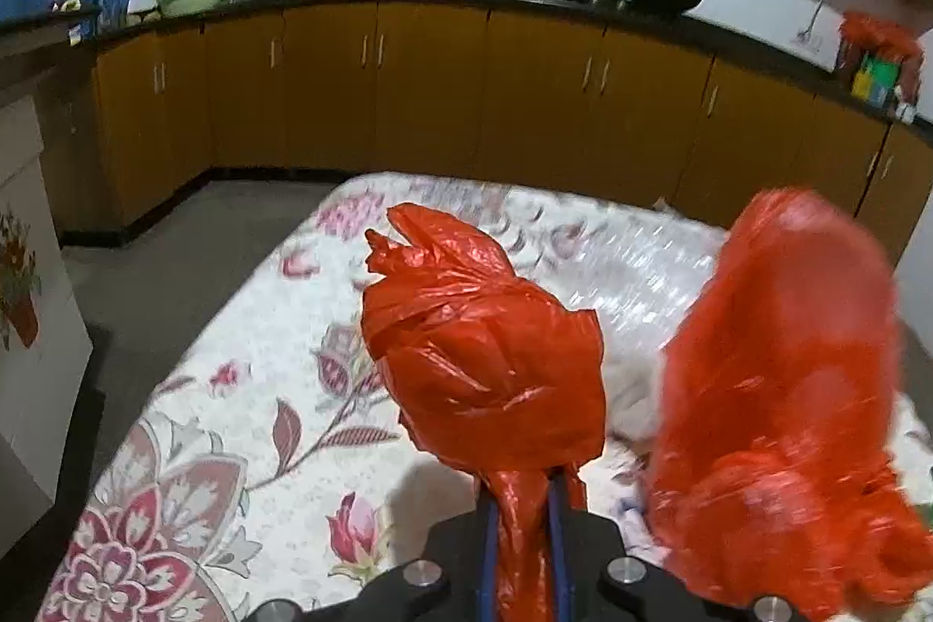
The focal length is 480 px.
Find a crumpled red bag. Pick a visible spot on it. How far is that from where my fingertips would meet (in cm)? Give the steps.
Where the fingertips would meet: at (521, 488), depth ≈ 13.1 cm
Crumpled red bag: at (483, 363), depth ≈ 10.4 cm
Forward = object depth - fingertip depth = 10.4 - 13.1 = -2.7 cm
Right of the fingertips ≈ -0.8 cm
Down from the fingertips ≈ -3.5 cm
Total distance = √(forward² + right² + down²) = √((-2.7)² + (-0.8)² + (-3.5)²) = 4.5 cm
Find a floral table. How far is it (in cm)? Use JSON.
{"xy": [162, 524], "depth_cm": 16.3}
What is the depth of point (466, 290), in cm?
11.5
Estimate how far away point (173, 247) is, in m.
1.215
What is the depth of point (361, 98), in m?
1.413
